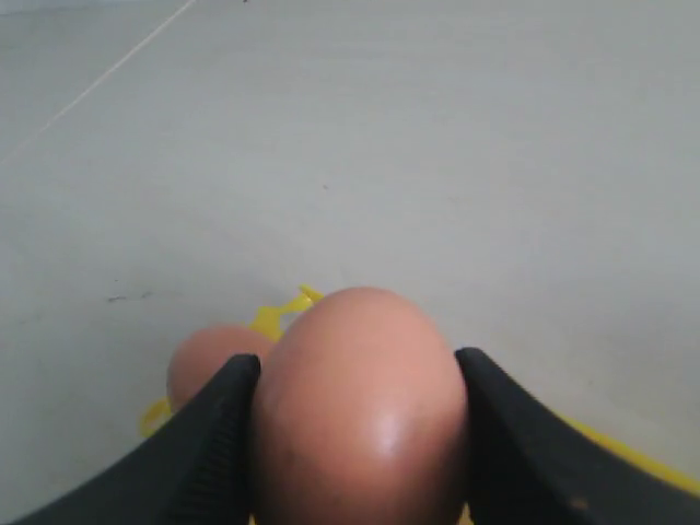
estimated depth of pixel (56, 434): 11.3 in.
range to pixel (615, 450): 6.9 in.
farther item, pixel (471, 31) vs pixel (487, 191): Pixel (471, 31).
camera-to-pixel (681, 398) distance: 7.0 in.
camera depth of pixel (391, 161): 12.7 in.
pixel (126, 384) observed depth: 11.5 in.
